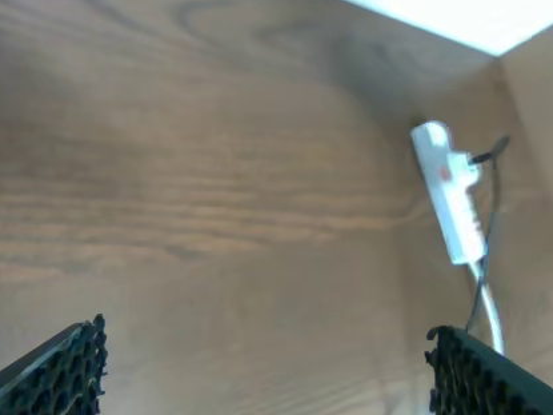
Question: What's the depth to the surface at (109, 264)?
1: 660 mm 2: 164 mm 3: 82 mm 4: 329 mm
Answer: 4

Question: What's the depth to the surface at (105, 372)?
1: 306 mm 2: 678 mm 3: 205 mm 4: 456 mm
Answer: 1

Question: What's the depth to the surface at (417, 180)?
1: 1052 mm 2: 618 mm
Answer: 2

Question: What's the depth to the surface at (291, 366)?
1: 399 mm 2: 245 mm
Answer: 1

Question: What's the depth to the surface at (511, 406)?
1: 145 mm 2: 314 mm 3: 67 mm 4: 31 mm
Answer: 3

